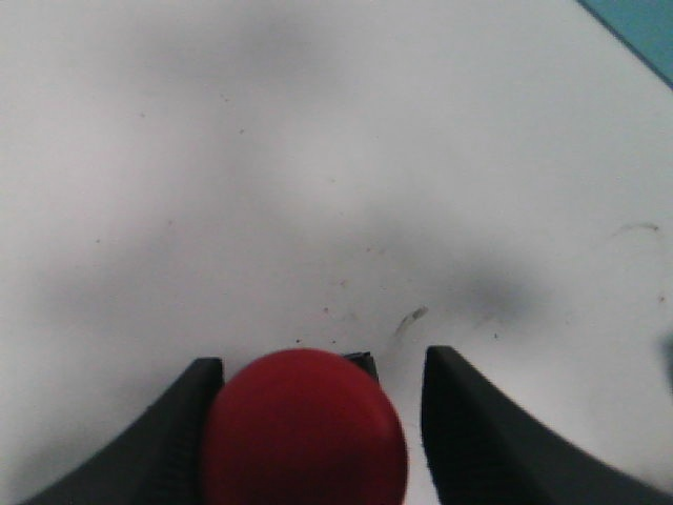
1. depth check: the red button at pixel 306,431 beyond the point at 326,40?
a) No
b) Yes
a
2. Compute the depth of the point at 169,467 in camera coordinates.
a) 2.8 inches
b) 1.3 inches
a
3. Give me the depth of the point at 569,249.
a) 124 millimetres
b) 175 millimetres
b
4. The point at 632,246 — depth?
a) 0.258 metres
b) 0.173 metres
b
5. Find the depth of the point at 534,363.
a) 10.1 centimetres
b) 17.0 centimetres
b
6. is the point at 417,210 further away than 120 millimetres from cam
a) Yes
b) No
a
